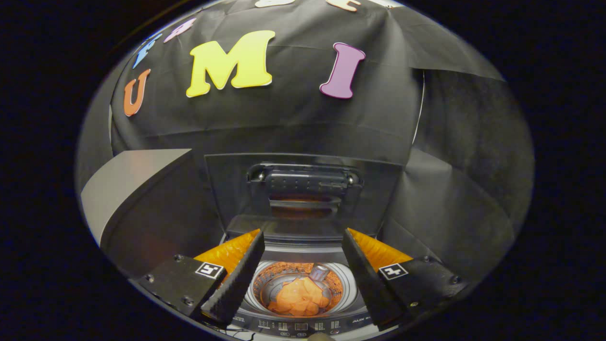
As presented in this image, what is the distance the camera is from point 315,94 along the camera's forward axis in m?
0.52

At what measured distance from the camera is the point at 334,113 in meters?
0.58

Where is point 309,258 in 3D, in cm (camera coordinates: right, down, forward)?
(1.5, 23.5, 30.5)

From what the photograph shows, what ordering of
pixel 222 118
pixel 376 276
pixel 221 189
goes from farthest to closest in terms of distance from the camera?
pixel 222 118, pixel 221 189, pixel 376 276

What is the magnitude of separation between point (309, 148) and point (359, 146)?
22.2 cm

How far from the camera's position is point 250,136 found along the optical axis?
0.59 meters

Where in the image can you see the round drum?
[254,290]

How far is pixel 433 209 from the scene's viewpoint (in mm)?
416

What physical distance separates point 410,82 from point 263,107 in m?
0.60

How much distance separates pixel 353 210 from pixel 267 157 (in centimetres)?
18.6

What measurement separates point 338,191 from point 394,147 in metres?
0.45

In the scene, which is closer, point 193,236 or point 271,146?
point 193,236

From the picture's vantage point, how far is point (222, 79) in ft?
1.36

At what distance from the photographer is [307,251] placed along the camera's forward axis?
0.29 m

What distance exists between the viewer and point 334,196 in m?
0.25

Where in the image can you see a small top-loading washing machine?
(303, 326)

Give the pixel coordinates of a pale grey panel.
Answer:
(125,184)

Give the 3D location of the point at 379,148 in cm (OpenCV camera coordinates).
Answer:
(31.6, -10.6, 58.0)

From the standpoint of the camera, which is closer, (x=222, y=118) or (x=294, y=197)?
(x=294, y=197)

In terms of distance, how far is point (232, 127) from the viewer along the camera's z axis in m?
0.55

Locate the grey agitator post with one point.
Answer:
(318, 271)
